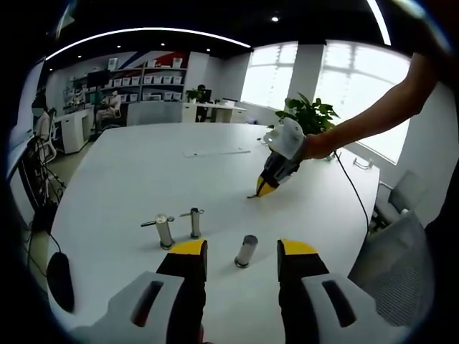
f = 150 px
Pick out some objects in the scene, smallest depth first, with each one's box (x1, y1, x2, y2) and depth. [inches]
metal cylinder: [235, 235, 258, 268], 7.2 in
metal cylinder: [190, 208, 201, 239], 8.5 in
white desk: [49, 123, 379, 344], 13.9 in
green potted plant: [275, 93, 339, 135], 30.7 in
green potted plant: [186, 89, 199, 102], 115.1 in
white desk: [182, 102, 247, 123], 131.7 in
white storage bin: [143, 76, 153, 84], 135.4 in
white storage bin: [153, 76, 163, 84], 143.0 in

